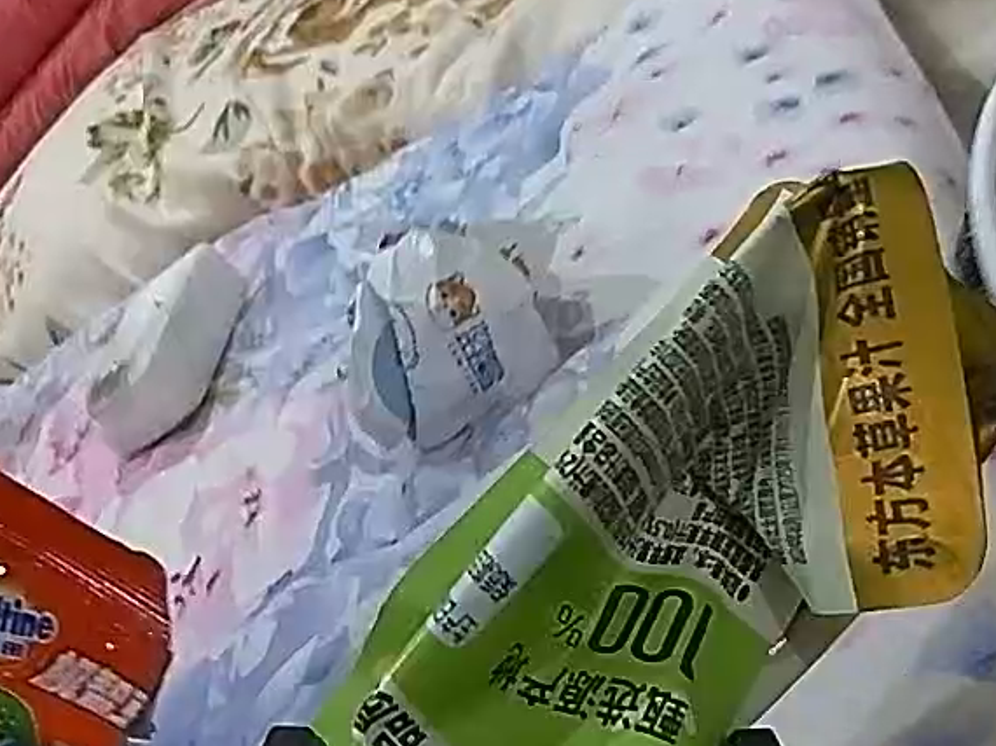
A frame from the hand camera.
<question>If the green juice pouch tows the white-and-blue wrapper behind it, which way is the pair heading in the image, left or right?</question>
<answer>right</answer>
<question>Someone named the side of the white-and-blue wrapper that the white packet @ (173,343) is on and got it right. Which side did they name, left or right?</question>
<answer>left</answer>
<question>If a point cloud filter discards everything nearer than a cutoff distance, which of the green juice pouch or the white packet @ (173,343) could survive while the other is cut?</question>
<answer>the white packet</answer>
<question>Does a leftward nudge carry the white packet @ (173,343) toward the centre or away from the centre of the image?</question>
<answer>away from the centre</answer>
